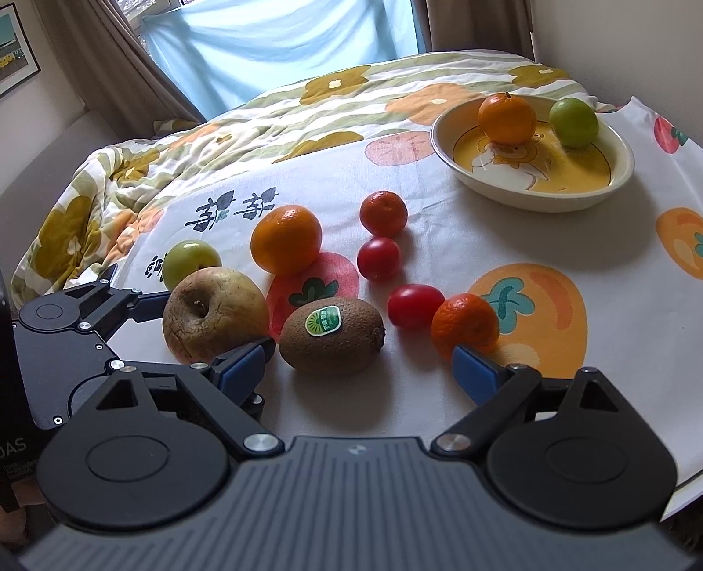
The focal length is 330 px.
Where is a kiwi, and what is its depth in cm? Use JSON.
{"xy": [330, 341], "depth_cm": 17.2}
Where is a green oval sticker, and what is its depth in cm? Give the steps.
Location: (325, 319)
Edges: (305, 327), (340, 315)
Apparent size = sqrt((340 - 305)**2 + (327 - 315)**2) = 37 px
Real size ~ 2.1 cm
Distance = focal length * real size / apparent size = 330 * 2.1 / 37 = 18.7 cm
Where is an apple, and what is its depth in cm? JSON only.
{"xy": [215, 312], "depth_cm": 18.1}
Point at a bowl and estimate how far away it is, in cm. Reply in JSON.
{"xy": [540, 175], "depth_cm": 25.2}
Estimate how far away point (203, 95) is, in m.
1.407
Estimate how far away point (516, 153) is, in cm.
28.0
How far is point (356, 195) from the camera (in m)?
0.308
